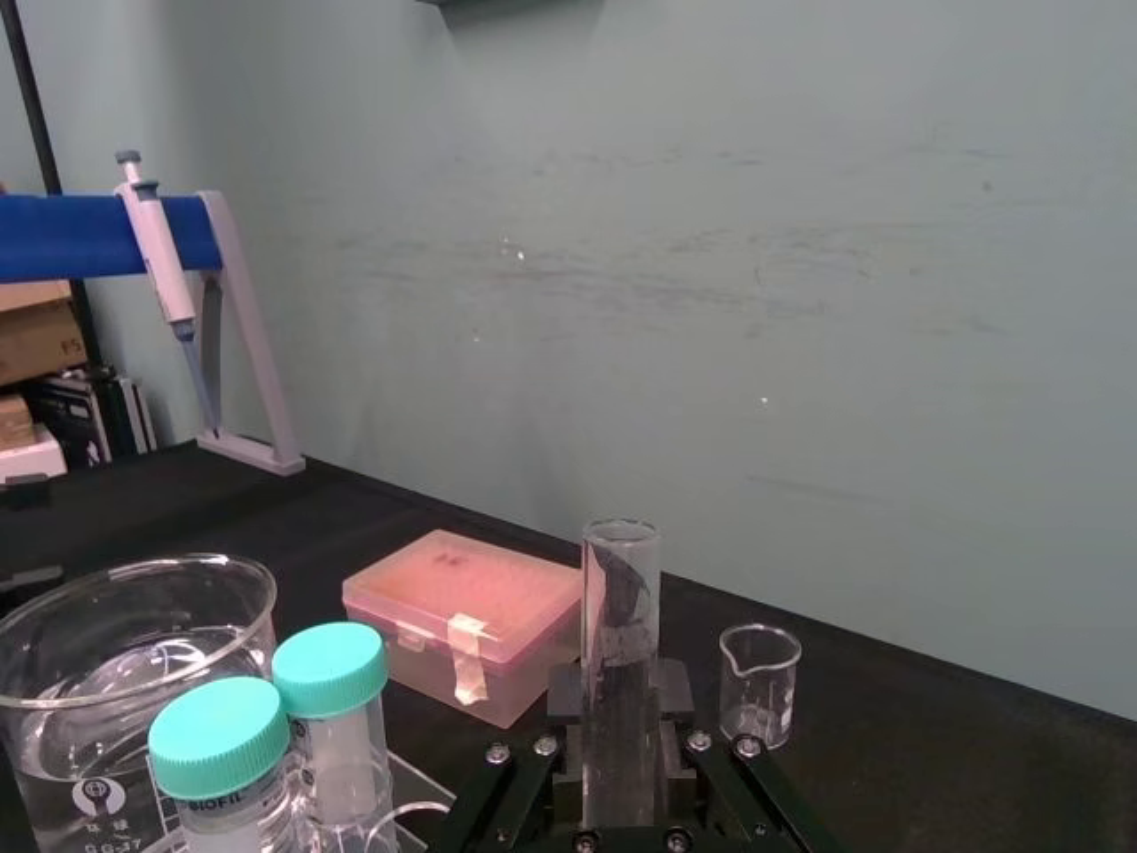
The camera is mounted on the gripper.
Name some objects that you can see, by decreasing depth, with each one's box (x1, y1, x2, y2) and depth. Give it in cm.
cardboard box: [0, 299, 87, 386], 155.8 cm
cardboard box: [0, 281, 71, 313], 149.7 cm
cardboard box: [0, 395, 36, 450], 148.7 cm
pipette stand: [195, 192, 306, 476], 71.3 cm
small glass beaker: [720, 624, 801, 750], 36.4 cm
pink plastic box: [343, 530, 583, 729], 35.1 cm
small glass beaker: [0, 554, 277, 853], 26.4 cm
clear plastic bottle: [272, 622, 396, 853], 20.8 cm
clear plastic bottle: [147, 677, 302, 853], 18.1 cm

